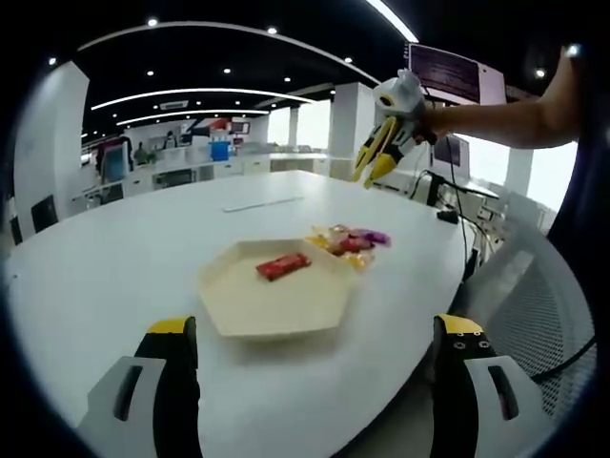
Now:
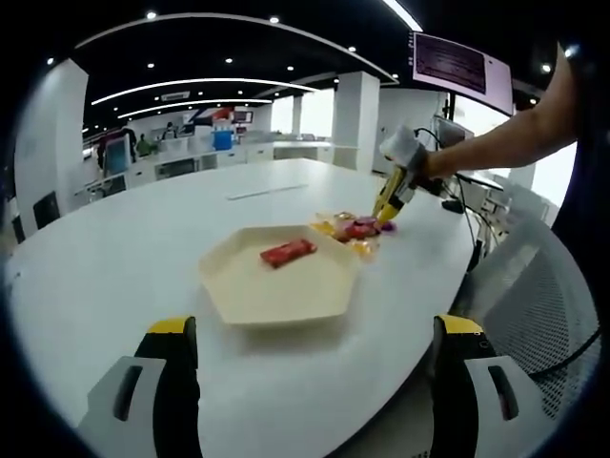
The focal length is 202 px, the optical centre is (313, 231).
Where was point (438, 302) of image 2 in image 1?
[433, 313]
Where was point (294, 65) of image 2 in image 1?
[291, 76]
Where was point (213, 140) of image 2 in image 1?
[210, 151]
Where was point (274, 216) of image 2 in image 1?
[269, 229]
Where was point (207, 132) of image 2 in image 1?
[204, 142]
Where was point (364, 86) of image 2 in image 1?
[360, 97]
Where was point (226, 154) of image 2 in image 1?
[223, 165]
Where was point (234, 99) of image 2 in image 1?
[232, 110]
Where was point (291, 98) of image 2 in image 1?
[287, 110]
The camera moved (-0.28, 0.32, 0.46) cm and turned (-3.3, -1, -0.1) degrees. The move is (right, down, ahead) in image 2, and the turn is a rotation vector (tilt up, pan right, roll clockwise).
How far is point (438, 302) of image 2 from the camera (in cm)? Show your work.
Match in image 1: (433, 313)
Lens distortion: too large to triangulate
Depth by eye ≈ 23.7 cm
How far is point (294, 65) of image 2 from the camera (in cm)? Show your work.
Match in image 1: (291, 76)
Lens distortion: too large to triangulate
Depth by eye ≈ 358.7 cm
